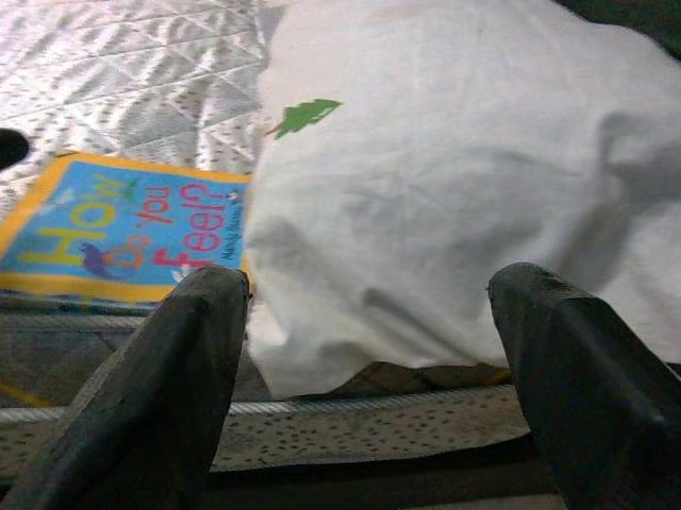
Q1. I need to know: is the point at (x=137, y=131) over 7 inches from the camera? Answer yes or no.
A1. yes

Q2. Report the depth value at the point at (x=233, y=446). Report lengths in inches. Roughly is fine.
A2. About 14 inches.

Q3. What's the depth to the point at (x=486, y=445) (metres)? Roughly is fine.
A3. It's about 0.44 metres away.

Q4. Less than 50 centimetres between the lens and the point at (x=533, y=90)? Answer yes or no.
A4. yes

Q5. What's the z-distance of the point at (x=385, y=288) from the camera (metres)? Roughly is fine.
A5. Maybe 0.26 metres.

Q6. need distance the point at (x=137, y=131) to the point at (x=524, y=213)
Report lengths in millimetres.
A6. They're about 386 millimetres apart.

